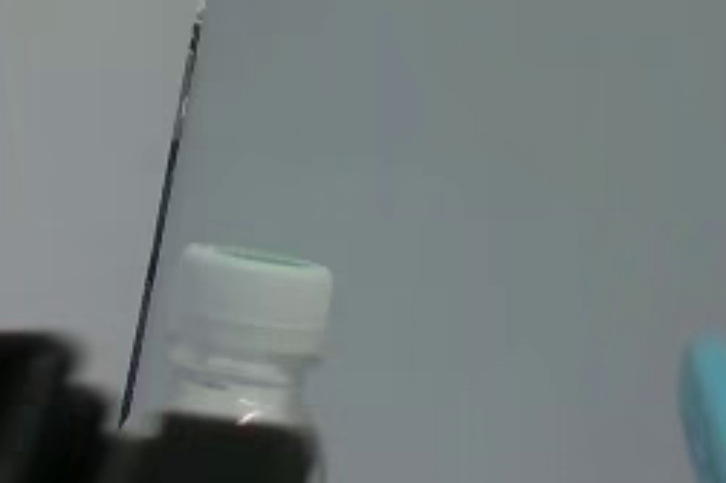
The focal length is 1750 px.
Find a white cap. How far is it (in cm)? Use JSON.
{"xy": [241, 299], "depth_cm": 34.2}
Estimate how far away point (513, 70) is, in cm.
69.5
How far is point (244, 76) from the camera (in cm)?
83.7
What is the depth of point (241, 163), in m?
0.827
